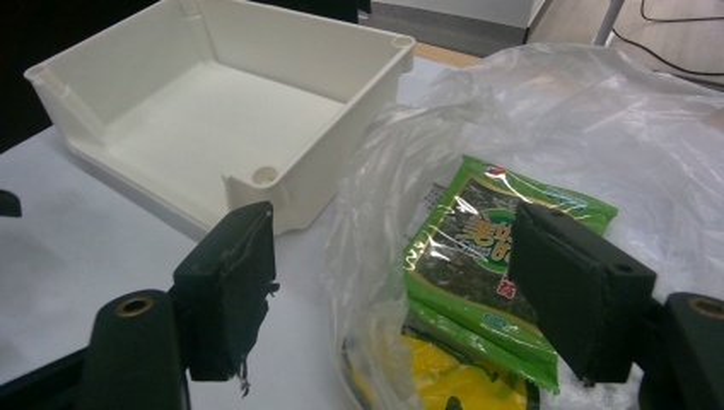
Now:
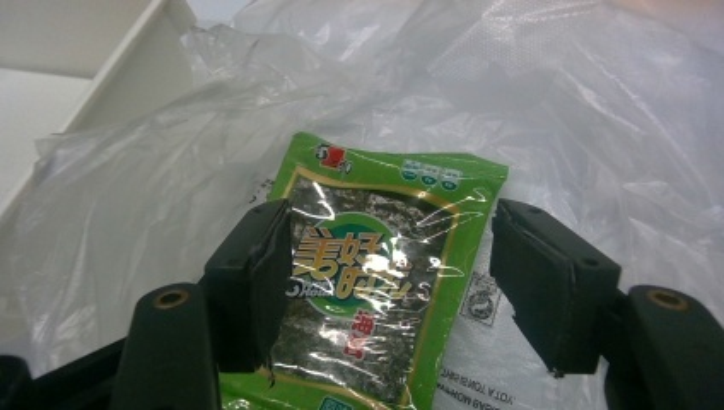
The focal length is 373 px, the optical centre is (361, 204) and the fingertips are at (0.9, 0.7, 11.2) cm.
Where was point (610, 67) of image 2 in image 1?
[703, 158]
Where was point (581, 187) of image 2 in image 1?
[666, 235]
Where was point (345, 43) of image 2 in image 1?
[513, 106]
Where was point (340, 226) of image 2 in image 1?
[498, 216]
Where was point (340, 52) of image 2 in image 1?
[509, 110]
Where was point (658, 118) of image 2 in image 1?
out of view
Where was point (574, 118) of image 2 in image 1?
[674, 185]
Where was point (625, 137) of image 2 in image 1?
[711, 200]
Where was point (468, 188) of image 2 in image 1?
[591, 213]
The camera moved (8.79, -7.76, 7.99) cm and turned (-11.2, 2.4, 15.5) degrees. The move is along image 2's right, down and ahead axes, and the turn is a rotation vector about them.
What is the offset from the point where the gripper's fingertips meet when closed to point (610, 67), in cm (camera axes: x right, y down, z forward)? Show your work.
In image 1: (703, 158)
Lens distortion: small
With the camera's turn undone = (703, 158) rotated by (11.2, -2.4, -15.5) degrees = (662, -8)
Parallax in y = -8 - 67 = -75 px
Pixels from centre = -8 - 204 = -212 px
Depth = (focal length × move down - pixels from centre × move ahead) / parallax = (373 × (-7.76) - (-212) × 7.99) / (-75) = (-2894.48 - (-1693.88)) / (-75) = -1200.6 / (-75) = 16.0 cm
Right of the camera = (x - centre x) × depth / focal length = (610 - 361) × 16.0 / 373 = 10.7 cm
Down from the camera = (y - centre y) × depth / focal length = (67 - 204) × 16.0 / 373 = -5.9 cm
From the fingertips = (right, down, depth) - fingertips = (10.7, -5.9, 16.0) - (0.9, 0.7, 11.2) = (9.8, -6.6, 4.8) cm
Is that point where the fingertips would close? no
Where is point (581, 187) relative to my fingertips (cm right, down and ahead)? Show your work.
In image 1: (666, 235)
Lens distortion: small
With the camera's turn undone = (666, 235) rotated by (11.2, -2.4, -15.5) degrees = (635, 83)
Parallax in y = 83 - 187 = -104 px
Pixels from centre = 83 - 204 = -121 px
Depth = (focal length × move down - pixels from centre × move ahead) / parallax = (373 × (-7.76) - (-121) × 7.99) / (-104) = (-2894.48 - (-966.79)) / (-104) = -1927.69 / (-104) = 18.5 cm
Right of the camera = (x - centre x) × depth / focal length = (581 - 361) × 18.5 / 373 = 10.9 cm
Down from the camera = (y - centre y) × depth / focal length = (187 - 204) × 18.5 / 373 = -0.8 cm
From the fingertips = (right, down, depth) - fingertips = (10.9, -0.8, 18.5) - (0.9, 0.7, 11.2) = (10.0, -1.5, 7.3) cm
Is that point where the fingertips would close? no
